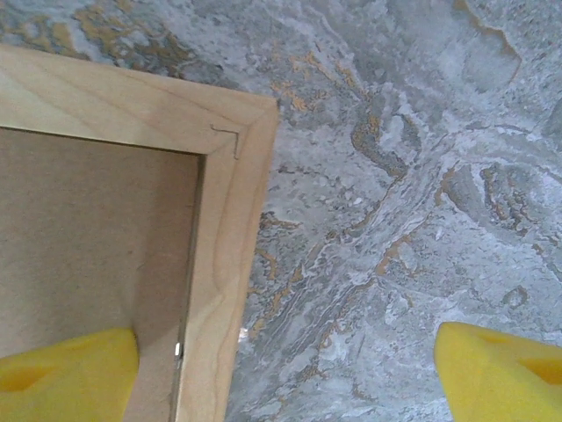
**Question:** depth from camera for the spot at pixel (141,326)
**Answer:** Roughly 9.9 cm

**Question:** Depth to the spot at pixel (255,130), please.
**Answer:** Roughly 8.1 cm

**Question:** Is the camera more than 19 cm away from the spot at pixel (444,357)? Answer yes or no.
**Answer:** No

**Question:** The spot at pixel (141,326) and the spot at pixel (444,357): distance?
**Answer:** Roughly 8.4 cm

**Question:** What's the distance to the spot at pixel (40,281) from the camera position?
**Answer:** Roughly 8.8 cm

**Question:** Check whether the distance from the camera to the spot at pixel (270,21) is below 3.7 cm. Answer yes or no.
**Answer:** No

